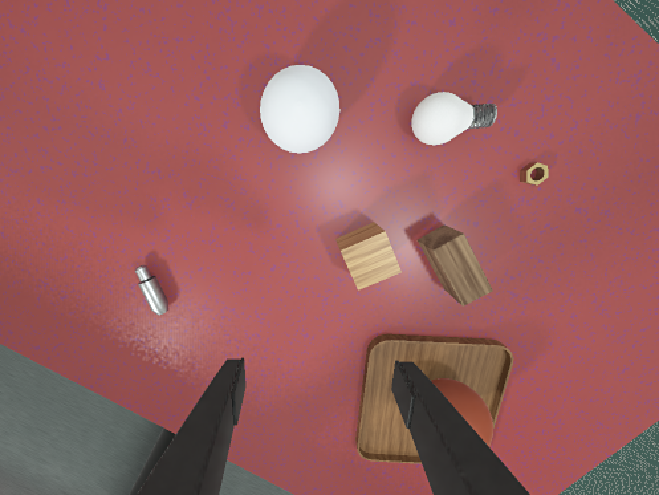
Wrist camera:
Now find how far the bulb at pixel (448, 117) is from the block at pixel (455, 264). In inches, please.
They're about 4.3 inches apart.
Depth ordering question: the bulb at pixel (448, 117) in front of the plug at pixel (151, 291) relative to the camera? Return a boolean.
True
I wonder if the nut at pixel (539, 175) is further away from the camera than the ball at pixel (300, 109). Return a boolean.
True
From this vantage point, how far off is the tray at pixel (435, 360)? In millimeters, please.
It's 312 millimeters away.
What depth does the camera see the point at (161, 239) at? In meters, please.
The depth is 0.252 meters.
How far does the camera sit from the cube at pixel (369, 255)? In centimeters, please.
Estimated at 23.7 centimeters.
